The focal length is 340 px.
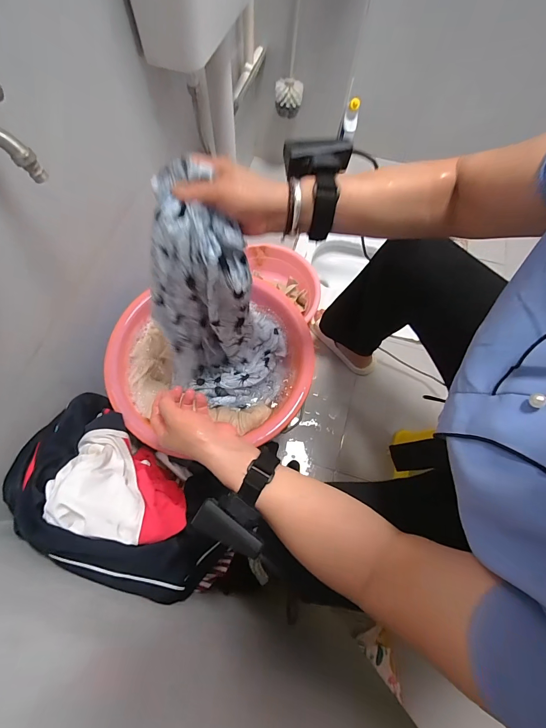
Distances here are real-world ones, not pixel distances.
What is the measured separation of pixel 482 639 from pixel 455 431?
0.13 metres

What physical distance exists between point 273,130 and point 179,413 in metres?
1.21

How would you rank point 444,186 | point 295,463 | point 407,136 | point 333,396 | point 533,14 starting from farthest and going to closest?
1. point 407,136
2. point 533,14
3. point 333,396
4. point 295,463
5. point 444,186

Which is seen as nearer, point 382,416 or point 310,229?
point 310,229

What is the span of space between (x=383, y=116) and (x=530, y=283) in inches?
50.41

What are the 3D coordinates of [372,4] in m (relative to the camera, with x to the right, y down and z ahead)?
(0.266, -0.964, 0.908)

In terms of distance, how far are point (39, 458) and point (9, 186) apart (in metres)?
0.37

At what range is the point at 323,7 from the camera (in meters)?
0.91

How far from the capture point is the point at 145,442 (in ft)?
1.71

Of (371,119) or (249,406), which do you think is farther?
(371,119)

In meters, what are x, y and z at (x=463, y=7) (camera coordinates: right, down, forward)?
(0.523, -0.978, 0.929)

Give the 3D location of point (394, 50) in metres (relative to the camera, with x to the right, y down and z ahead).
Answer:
(0.367, -0.947, 1.024)

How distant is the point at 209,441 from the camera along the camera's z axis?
0.36 meters

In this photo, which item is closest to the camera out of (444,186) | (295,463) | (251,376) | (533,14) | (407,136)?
(444,186)

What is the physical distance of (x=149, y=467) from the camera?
51.8 centimetres

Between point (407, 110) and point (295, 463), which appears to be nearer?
point (295, 463)

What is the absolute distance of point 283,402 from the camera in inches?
22.90

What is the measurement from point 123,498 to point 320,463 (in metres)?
0.48

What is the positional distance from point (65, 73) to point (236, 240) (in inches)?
14.50

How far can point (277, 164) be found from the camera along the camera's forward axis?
128.5 cm

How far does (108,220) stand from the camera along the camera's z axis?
525 millimetres

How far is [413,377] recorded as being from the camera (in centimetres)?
89.5

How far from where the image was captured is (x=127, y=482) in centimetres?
46.1
